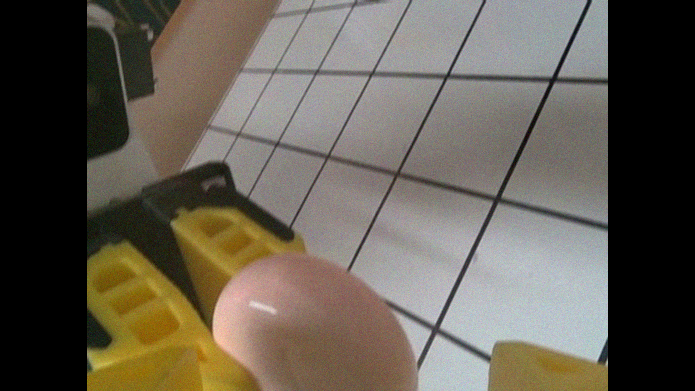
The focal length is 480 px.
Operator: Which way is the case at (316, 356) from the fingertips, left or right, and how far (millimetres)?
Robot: Left by 6 mm.
